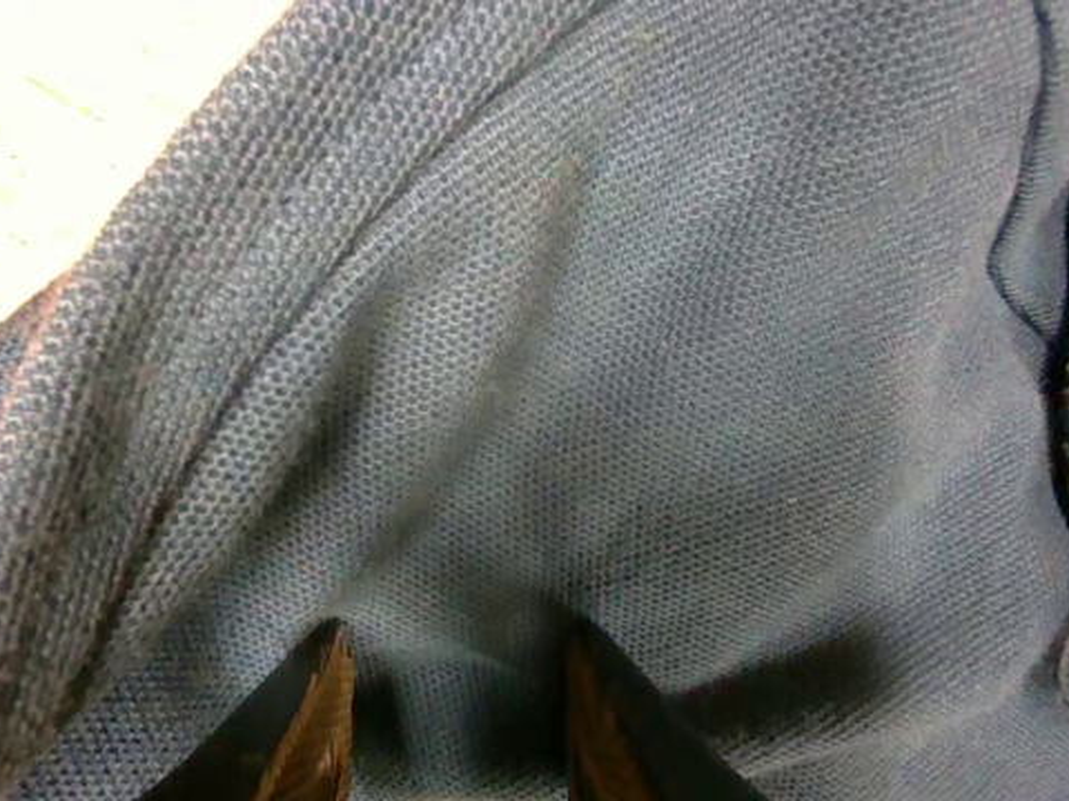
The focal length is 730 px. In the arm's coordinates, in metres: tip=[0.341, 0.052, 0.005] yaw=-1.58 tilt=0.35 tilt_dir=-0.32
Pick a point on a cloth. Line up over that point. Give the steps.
Cloth: at (624, 312)
Spot straight below the gripper: (455, 651)
Offset right in the picture ≈ 0.021 m
Offset up in the picture ≈ 0.046 m
Picture right, in the arm's axes = (cos(yaw), sin(yaw)) = (cos(-1.58), sin(-1.58)) = (-0.009, -1.000)
Picture up, in the arm's axes = (-sin(yaw), cos(yaw)) = (1.000, -0.009)
Move = offset right × picture right + offset up × picture up = 0.021 × (-0.009, -1.000) + 0.046 × (1.000, -0.009) = (0.046, -0.021) m
New position = tip + move = (0.341, 0.052) + (0.046, -0.021) = (0.387, 0.031) m
Distance to move = √(0.046² + (-0.021)²) = 0.051 m
Lined up to begin with (within 0.02 m)? 0.051 ≥ 0.02, so no
